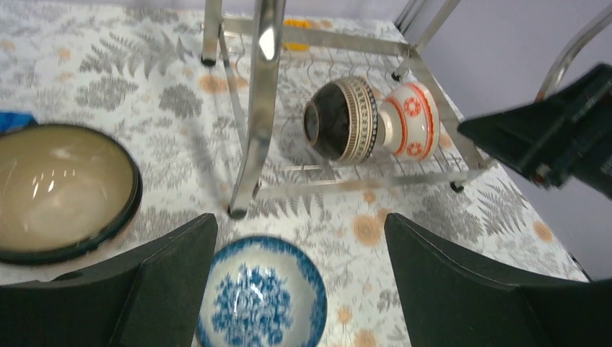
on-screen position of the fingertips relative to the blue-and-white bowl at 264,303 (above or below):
Above
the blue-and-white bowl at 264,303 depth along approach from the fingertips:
0.021 metres
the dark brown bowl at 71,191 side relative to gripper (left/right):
Left
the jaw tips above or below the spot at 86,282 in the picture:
Above
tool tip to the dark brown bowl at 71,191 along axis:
0.096 metres
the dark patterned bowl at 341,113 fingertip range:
0.223 metres
